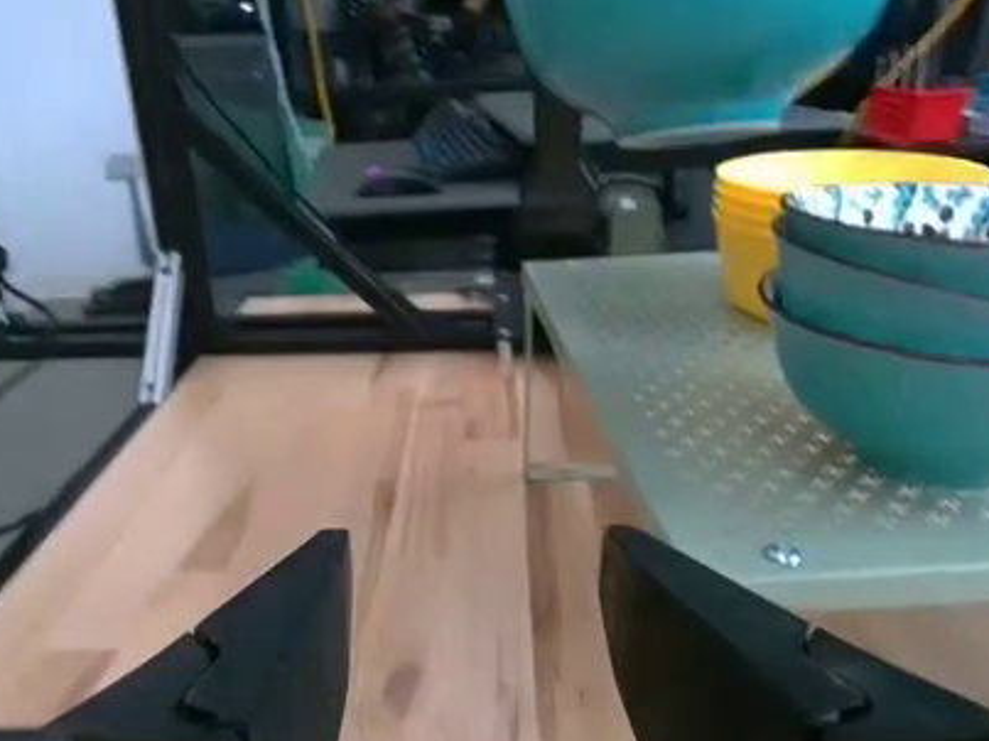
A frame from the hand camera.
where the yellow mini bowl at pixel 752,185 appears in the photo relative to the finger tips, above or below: Above.
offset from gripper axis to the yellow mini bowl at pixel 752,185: 6.0 in to the right; 1.1 in up.
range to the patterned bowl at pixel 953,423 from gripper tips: 6.8 in.
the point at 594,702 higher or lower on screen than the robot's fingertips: Lower.
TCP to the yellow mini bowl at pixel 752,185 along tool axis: 12.1 in.
